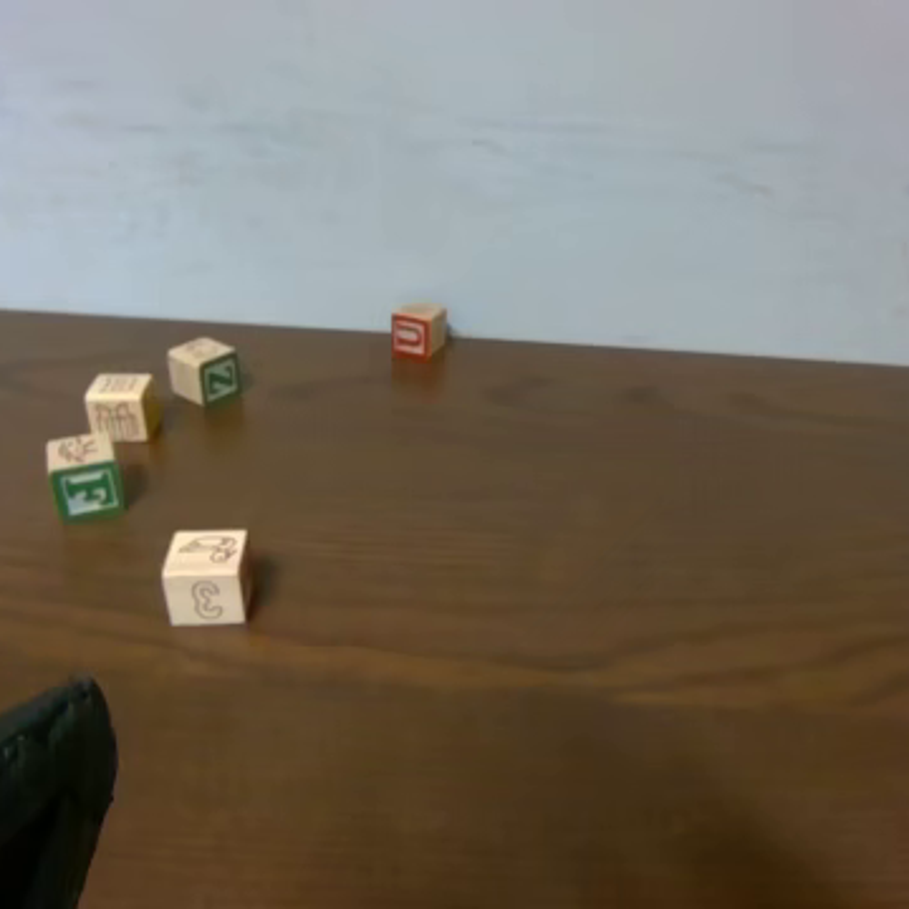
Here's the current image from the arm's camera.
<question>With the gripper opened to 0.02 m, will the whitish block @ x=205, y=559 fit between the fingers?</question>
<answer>no</answer>
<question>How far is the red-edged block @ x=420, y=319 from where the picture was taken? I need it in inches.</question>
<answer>22.1 in.</answer>
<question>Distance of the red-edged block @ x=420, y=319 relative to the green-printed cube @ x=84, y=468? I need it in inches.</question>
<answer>Straight line: 9.6 in.</answer>
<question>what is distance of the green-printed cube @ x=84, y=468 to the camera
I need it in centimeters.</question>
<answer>Estimated at 38.7 cm.</answer>
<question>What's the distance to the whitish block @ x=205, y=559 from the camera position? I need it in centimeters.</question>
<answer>It's 33.4 cm away.</answer>
